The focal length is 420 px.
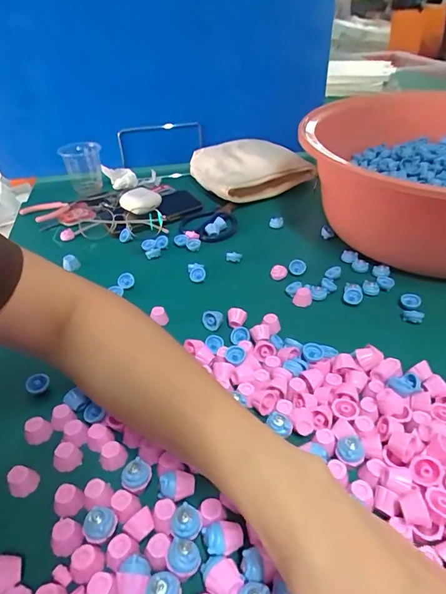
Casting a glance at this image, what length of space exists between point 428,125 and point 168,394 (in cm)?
68.9

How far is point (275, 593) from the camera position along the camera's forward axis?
0.766ft

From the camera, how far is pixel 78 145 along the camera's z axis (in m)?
0.691

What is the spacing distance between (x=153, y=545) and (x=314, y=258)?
371mm

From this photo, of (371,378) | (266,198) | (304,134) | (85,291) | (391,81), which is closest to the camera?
(85,291)

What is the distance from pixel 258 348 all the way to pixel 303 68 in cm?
49.7

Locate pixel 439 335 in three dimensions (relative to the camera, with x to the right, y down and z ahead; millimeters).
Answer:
(230, 41, 443)

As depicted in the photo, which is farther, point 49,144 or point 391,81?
point 391,81

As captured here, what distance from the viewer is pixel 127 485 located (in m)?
0.283

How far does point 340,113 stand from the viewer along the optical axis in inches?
23.55

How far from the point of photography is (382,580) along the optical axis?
16.8 cm

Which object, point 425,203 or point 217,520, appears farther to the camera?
point 425,203

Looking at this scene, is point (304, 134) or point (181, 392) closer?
point (181, 392)

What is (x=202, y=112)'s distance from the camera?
2.339ft

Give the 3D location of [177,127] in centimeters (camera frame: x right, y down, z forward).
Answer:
(-8.1, -30.0, 73.5)

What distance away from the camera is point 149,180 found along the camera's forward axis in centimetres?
71.0

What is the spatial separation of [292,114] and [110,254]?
1.255 feet

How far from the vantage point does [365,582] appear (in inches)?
6.58

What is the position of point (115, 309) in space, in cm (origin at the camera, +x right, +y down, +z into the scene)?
(-7.4, 0.9, 28.8)

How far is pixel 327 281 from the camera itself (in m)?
0.470

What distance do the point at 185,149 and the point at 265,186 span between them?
8.10 inches

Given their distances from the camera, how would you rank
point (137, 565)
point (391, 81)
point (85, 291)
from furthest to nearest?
point (391, 81), point (85, 291), point (137, 565)

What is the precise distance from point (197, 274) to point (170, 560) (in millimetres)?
308
